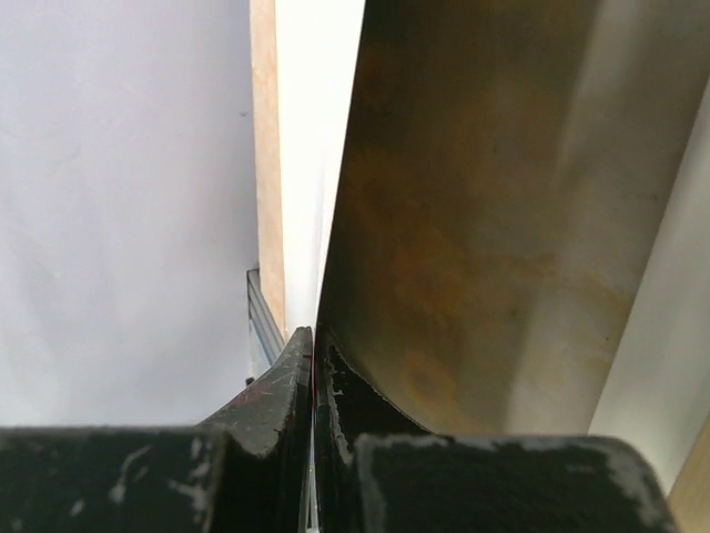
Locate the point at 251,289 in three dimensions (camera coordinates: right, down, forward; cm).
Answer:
(-14.1, 3.1, 64.3)

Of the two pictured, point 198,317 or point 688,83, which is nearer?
point 688,83

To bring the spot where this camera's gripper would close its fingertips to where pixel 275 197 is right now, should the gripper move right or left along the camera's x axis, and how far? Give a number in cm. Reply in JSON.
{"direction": "left", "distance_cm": 6.3}

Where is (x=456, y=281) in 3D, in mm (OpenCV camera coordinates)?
(42, 6, 203)

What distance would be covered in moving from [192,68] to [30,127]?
174 mm

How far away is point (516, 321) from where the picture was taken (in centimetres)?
17.2

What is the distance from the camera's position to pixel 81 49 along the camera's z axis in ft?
1.473

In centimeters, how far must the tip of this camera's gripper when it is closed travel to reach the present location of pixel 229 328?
56.9

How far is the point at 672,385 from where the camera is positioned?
0.122 metres

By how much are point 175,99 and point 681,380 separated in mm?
516

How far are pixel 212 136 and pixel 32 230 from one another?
22.5 cm

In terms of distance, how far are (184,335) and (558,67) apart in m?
0.619

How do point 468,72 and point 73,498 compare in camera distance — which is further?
point 468,72

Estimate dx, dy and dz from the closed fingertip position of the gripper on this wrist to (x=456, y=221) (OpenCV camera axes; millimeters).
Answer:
(53, -40, 48)

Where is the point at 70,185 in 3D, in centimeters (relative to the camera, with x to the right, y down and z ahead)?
(-31.1, -8.8, 50.4)

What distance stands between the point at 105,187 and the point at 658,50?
53.7 cm

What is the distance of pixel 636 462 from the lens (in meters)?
0.034

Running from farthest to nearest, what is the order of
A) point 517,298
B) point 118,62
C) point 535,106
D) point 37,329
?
point 37,329
point 118,62
point 517,298
point 535,106

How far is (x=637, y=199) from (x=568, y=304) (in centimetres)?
3.9

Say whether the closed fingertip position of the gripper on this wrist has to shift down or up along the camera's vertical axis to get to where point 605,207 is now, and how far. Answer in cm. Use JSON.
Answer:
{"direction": "up", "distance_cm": 3.7}

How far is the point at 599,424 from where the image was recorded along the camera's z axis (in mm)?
145

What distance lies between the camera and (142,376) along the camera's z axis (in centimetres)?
66.6

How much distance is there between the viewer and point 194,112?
0.521 metres

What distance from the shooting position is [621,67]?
0.122 metres

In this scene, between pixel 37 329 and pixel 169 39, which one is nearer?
pixel 169 39

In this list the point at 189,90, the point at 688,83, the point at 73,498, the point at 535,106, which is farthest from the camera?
the point at 189,90

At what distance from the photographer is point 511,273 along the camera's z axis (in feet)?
0.561
